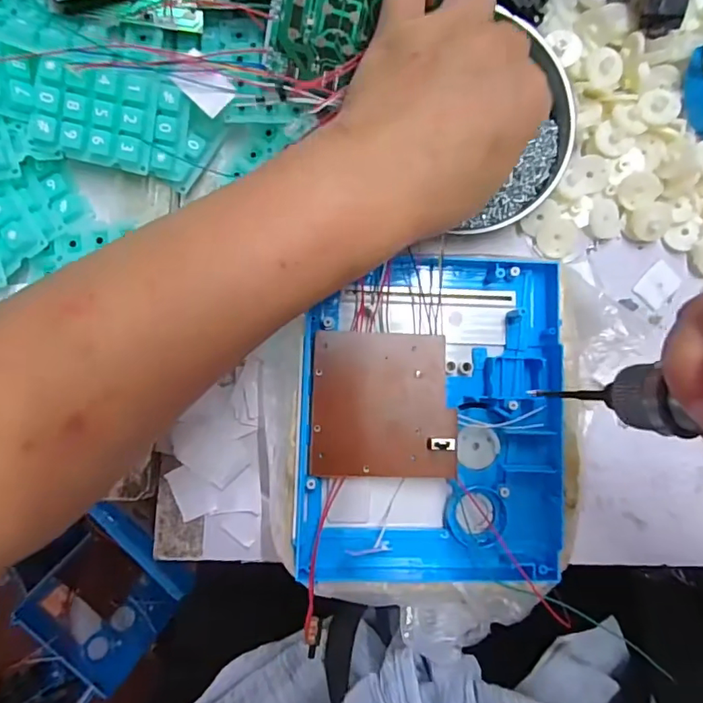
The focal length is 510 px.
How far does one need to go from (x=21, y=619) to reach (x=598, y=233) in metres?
0.625

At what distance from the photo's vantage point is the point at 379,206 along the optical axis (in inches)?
7.04

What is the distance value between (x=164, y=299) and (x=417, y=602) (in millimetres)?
199

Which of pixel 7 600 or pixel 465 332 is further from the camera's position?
pixel 7 600

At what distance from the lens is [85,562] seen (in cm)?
57.2

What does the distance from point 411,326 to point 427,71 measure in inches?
4.78

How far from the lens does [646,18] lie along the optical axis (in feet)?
0.937

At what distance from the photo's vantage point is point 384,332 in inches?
10.37

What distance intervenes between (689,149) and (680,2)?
81 millimetres

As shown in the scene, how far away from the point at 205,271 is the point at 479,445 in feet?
0.572

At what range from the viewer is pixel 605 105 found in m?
0.305

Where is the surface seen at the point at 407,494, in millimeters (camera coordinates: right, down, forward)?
(30, 76, 274)

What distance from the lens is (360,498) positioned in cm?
27.3

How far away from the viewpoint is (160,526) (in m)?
0.287

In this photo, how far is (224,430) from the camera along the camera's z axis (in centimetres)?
28.7

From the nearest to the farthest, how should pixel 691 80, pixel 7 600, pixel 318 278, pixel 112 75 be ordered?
pixel 318 278 → pixel 112 75 → pixel 691 80 → pixel 7 600

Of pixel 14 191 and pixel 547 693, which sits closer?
pixel 14 191

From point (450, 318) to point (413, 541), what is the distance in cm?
11.8

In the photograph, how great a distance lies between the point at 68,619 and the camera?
0.549 metres

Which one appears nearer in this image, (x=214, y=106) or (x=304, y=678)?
(x=214, y=106)

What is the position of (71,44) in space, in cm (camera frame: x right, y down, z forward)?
(-13.6, -15.0, 24.0)

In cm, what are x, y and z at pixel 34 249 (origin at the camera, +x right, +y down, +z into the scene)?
(-15.9, -5.2, 25.2)

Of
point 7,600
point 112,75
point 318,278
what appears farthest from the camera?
point 7,600
